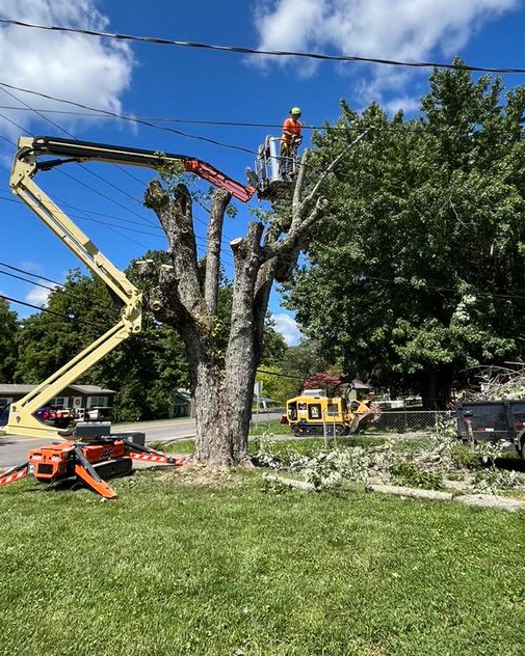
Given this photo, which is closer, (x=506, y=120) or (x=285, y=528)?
(x=285, y=528)

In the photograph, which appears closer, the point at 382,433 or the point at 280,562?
the point at 280,562

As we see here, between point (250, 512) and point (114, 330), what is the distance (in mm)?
4946

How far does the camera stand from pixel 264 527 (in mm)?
6264

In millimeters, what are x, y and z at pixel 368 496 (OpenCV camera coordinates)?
(1749, 2722, 8285)

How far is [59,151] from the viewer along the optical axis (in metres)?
10.00

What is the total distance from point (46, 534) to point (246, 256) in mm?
6327

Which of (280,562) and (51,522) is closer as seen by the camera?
(280,562)

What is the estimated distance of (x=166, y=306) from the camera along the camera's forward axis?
10.1m

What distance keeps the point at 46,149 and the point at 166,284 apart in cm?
403

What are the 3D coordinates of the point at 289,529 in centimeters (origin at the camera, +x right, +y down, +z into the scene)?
(33, 242, 618)

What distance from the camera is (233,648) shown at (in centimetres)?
342

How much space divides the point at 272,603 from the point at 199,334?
6850mm

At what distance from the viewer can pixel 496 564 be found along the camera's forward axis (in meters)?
4.99

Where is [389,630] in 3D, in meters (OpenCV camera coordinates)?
(0.89, 2.09, 3.64)

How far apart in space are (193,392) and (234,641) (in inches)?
296

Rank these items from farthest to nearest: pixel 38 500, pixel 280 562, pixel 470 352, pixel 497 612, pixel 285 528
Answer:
pixel 470 352 → pixel 38 500 → pixel 285 528 → pixel 280 562 → pixel 497 612

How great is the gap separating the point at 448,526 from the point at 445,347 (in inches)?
511

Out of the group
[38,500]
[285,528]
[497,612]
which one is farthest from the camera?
[38,500]

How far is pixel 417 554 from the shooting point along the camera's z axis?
524 centimetres

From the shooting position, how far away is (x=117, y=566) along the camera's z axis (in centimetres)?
489

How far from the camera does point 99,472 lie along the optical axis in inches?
373

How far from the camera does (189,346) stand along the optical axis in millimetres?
10554
